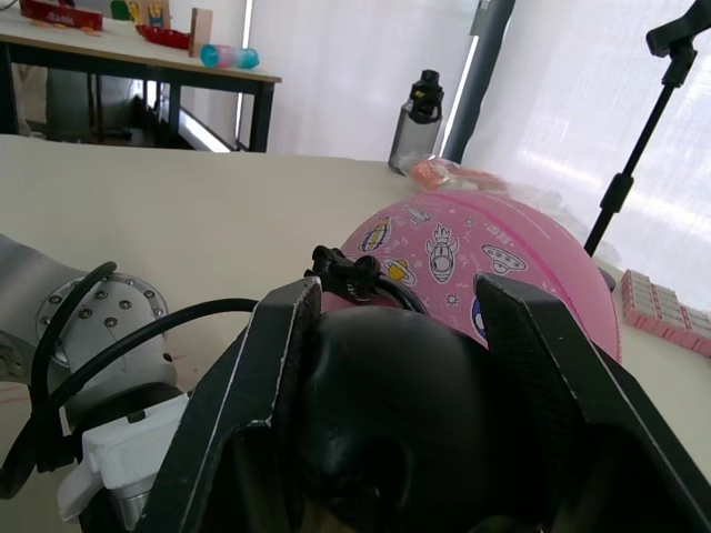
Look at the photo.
- Can you tell how far point (14, 318) is from the camera?
1) 0.208 m 2) 0.111 m
- 1
- Point (688, 221) vs point (422, 89), which is nearer the lens?
1) point (422, 89) 2) point (688, 221)
- 2
- From the camera, how far is point (222, 56)?
1) 1.423 m 2) 2.768 m
- 1
- From where this photo was taken, how far away is point (496, 330)?
1) 0.616 m 2) 0.084 m 3) 0.318 m 4) 0.164 m
- 2
